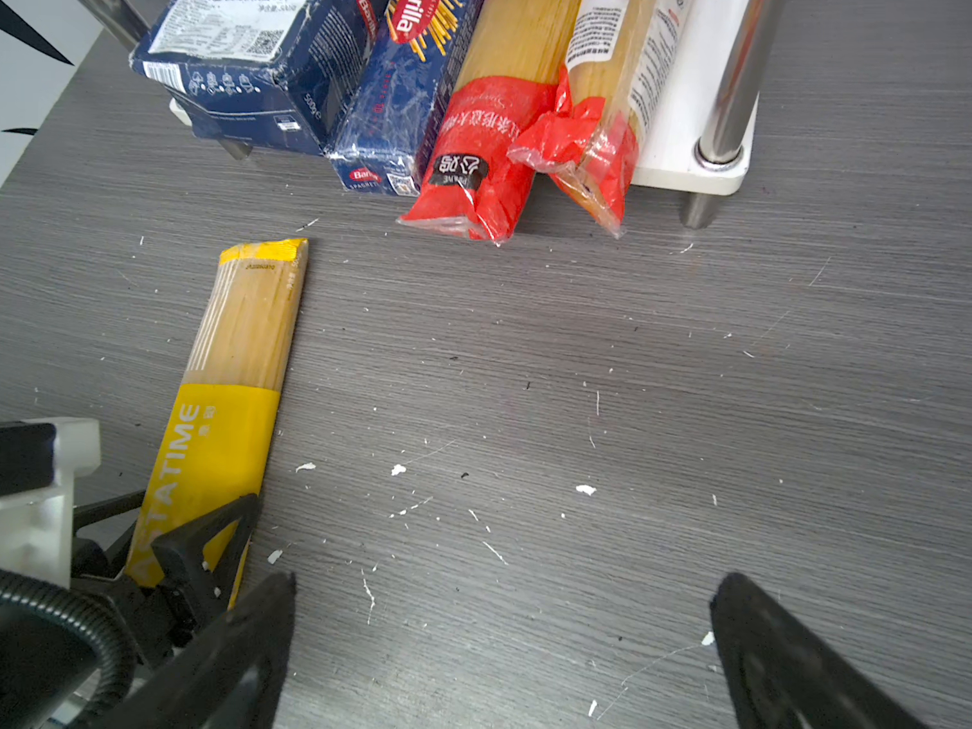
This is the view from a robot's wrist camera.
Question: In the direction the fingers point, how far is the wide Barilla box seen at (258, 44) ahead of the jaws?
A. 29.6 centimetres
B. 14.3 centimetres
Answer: A

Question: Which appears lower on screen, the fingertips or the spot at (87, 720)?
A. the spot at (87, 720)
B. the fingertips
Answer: A

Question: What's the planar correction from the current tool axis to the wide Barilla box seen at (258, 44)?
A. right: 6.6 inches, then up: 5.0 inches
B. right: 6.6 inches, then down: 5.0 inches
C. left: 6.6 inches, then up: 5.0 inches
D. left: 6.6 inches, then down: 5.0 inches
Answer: C

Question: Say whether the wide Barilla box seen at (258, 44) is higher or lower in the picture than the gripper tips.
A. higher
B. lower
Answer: A

